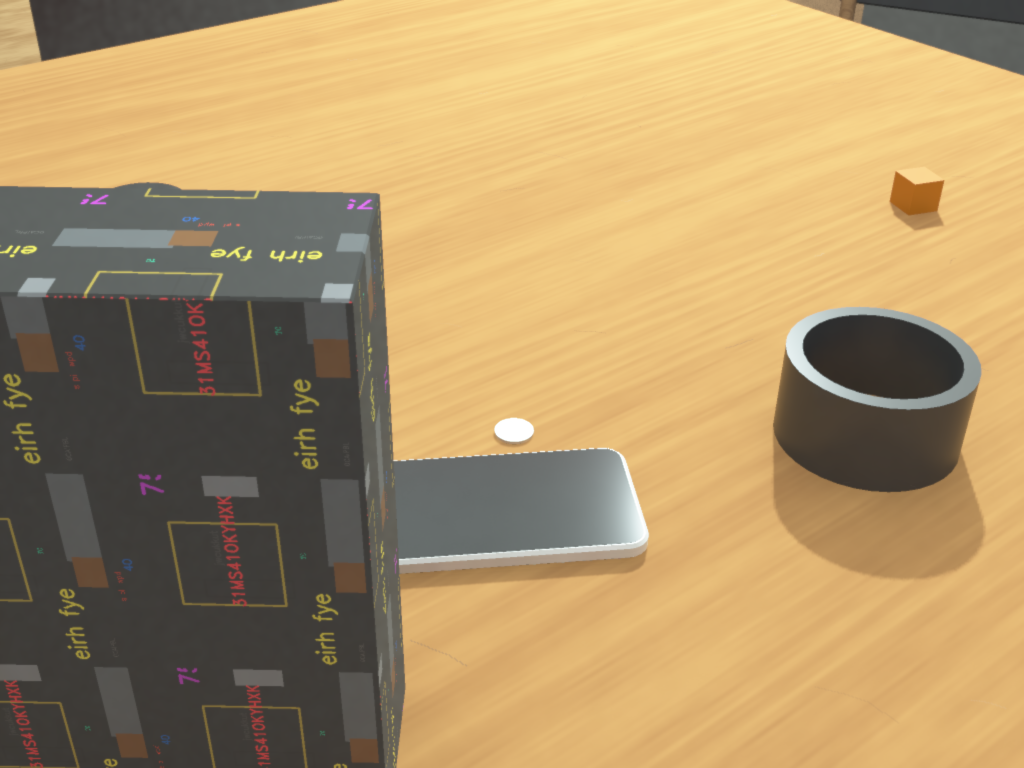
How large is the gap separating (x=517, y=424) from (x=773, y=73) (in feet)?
1.87

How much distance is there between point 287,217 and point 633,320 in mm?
389

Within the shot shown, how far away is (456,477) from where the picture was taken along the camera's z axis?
573mm

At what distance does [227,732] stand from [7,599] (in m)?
0.08

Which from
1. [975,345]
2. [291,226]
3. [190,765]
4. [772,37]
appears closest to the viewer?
[291,226]

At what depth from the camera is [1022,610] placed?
20.34 inches

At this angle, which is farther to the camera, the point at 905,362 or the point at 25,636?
the point at 905,362

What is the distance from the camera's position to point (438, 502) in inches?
21.97

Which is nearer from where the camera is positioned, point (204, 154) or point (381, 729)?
point (381, 729)

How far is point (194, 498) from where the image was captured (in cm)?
34.3

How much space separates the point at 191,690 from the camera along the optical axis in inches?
15.21

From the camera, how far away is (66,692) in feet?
1.27

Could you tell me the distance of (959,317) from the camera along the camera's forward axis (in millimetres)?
717

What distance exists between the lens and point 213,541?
35.2 cm

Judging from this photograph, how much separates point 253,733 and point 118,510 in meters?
0.10

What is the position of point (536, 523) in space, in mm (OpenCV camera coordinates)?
(11, 62, 547)

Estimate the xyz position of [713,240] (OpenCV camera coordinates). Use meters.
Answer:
(0.131, -0.093, 0.795)
